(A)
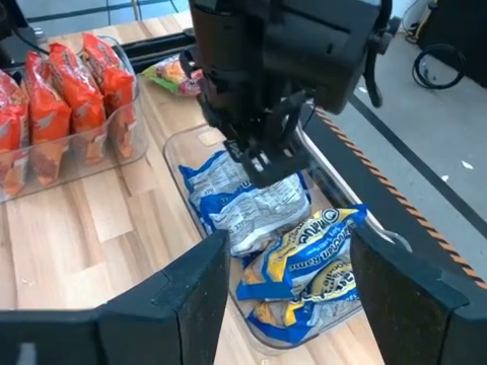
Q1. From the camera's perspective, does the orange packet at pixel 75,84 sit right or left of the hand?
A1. left

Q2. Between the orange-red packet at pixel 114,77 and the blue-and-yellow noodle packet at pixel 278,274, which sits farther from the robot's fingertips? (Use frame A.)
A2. orange-red packet

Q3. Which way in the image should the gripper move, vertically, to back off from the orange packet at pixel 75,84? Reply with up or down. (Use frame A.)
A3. down

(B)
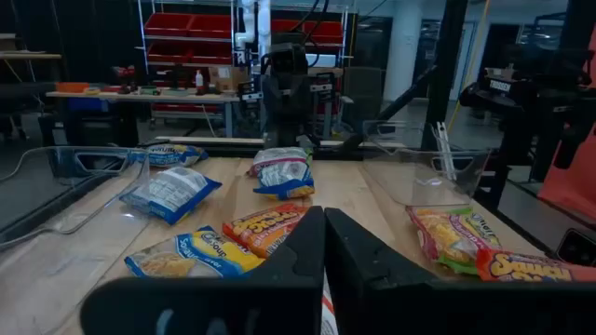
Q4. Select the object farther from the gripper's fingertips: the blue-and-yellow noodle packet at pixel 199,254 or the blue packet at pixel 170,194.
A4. blue packet

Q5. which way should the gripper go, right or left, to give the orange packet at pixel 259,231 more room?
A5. right

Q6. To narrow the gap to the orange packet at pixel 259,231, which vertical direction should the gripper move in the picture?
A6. down

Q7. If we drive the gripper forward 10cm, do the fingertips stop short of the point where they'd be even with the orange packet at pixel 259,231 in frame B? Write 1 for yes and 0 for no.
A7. 1

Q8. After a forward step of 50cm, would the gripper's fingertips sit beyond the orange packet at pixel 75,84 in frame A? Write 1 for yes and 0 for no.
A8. 1

